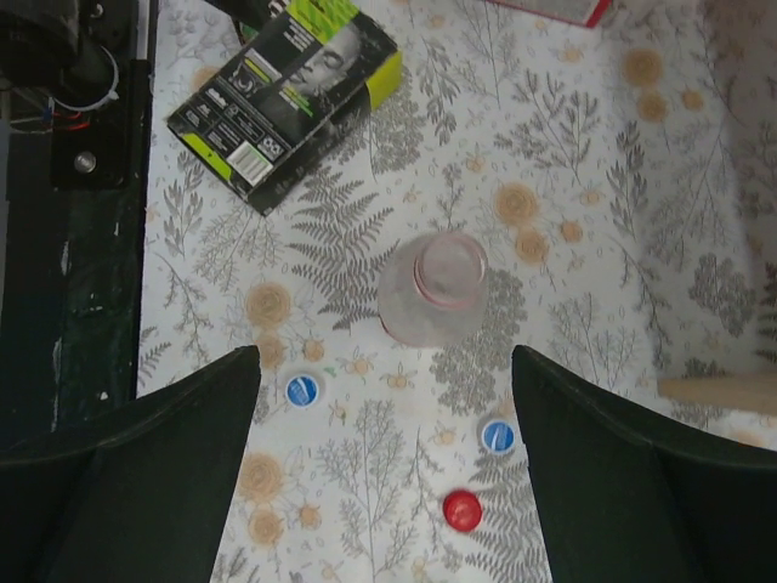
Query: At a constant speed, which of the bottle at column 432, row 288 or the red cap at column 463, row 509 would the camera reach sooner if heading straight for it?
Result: the bottle
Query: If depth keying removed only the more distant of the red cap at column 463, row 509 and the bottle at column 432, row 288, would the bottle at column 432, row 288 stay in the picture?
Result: yes
